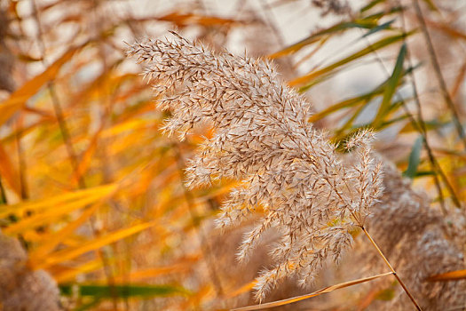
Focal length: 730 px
- Measure the straight-line distance from the curved blade of grass at pixel (123, 291) to the yellow reed leaf at pixel (92, 244).
- They're about 9.4 cm apart.
- Measure the straight-line distance from pixel (246, 160) to the feathery reed tassel at pixel (265, 155).
- They're about 1.9 cm apart.
- Measure the straight-line distance from pixel (366, 238) to pixel (404, 240).
- They're about 4.4 cm apart.
- Is the yellow reed leaf at pixel (92, 244) located more distant from the camera compared to the feathery reed tassel at pixel (265, 155)?
- yes
- At what distance from the camera does the curved blade of grass at pixel (123, 291) appear?
- I'd say 104.3 cm.
- Depth estimate for pixel (401, 219), please.
- The camera is 81.6 cm from pixel (401, 219).
- what depth is pixel (366, 238) at
- That's 83.8 cm.
- Estimate depth: pixel (404, 240).
- 81.9 cm.
